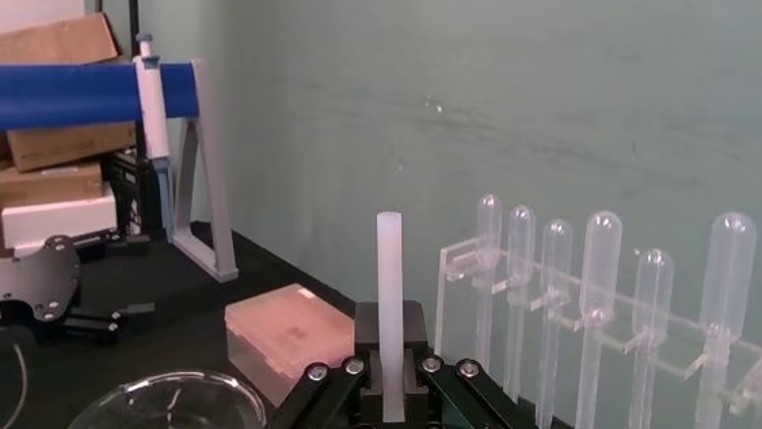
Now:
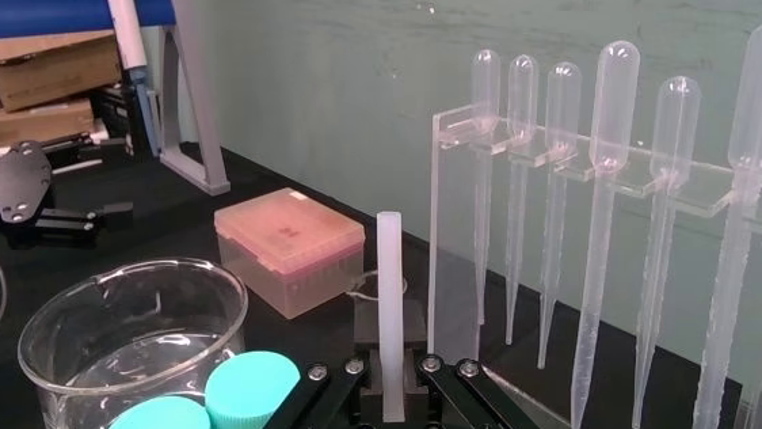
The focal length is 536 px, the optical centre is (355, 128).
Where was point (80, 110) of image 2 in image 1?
[90, 174]
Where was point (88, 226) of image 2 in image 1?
[113, 326]
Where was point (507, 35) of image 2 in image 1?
[510, 139]
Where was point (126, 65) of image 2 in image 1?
[150, 155]
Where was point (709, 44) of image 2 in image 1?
[700, 165]
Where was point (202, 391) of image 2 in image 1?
out of view
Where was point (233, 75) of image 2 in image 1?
[244, 151]
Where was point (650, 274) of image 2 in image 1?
[634, 422]
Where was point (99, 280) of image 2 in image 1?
[126, 389]
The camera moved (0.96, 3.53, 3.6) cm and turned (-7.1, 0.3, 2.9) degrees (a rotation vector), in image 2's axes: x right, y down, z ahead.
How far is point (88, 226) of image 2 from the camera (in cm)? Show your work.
Same point in image 1: (113, 326)
Lens distortion: small
Corrected for the turn = (113, 326) rotated by (7.1, -0.3, -2.9) degrees = (127, 265)
Shift in x = 127 - 88 = 39 px
Pixels from centre = 127 - 355 = -228 px
Depth = (focal length * move right - pixels from centre * move ahead) / shift = (536 * 0.96 - (-228) * 3.6) / 39 = (514.56 - (-820.8)) / 39 = 1335.36 / 39 = 34.2 cm
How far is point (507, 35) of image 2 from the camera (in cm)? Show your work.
Same point in image 1: (510, 139)
Lens distortion: small
Corrected for the turn = (510, 139) rotated by (7.1, -0.3, -2.9) degrees = (507, 65)
Shift in y = 65 - 35 = 30 px
Pixels from centre = 65 - 128 = -63 px
Depth = (focal length * move down - pixels from centre * move ahead) / shift = (536 * 3.53 - (-63) * 3.6) / 30 = (1892.08 - (-226.8)) / 30 = 2118.88 / 30 = 70.6 cm
